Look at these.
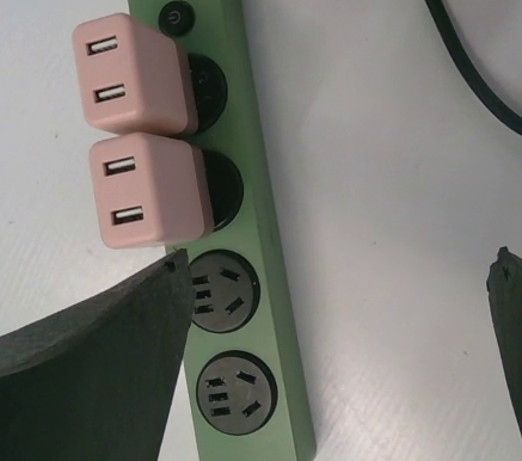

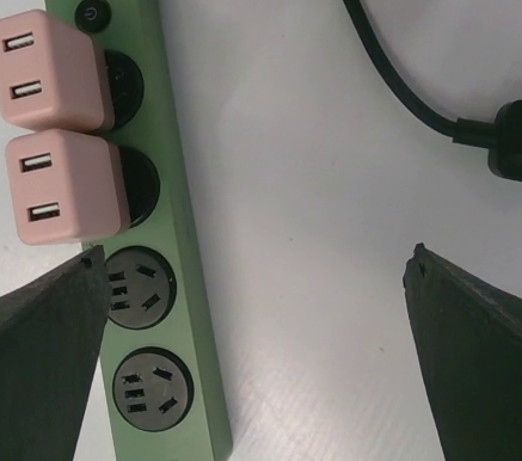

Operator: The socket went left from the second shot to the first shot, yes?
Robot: No
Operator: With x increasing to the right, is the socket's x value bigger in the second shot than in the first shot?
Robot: No
